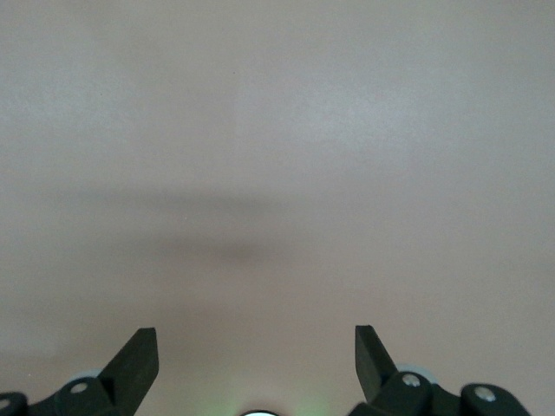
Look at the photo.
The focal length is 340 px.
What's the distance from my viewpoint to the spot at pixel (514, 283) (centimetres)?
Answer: About 61.3 cm
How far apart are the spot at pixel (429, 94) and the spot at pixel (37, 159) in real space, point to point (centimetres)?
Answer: About 71.6 cm
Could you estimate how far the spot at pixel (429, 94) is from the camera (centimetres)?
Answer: About 56.1 cm
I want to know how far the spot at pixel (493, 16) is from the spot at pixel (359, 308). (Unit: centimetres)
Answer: About 54.4 cm
